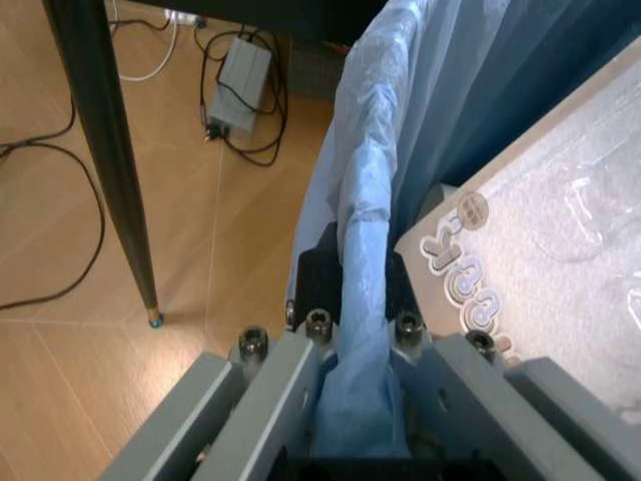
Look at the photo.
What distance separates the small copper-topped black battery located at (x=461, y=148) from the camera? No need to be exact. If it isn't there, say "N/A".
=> N/A
